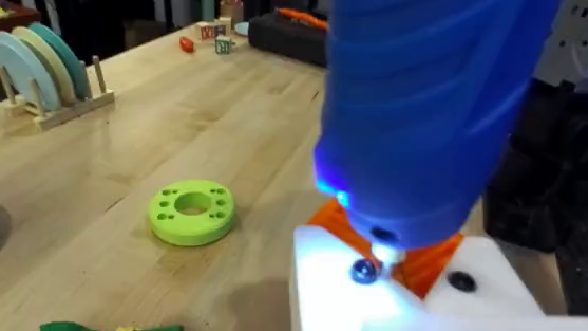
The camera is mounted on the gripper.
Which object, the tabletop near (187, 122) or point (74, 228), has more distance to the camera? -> The tabletop near (187, 122).
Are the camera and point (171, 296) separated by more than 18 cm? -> Yes.
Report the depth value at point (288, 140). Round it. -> 56 cm.
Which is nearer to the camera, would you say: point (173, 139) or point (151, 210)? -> Point (151, 210).
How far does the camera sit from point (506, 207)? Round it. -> 43 cm.
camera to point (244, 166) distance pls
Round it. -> 49 cm.
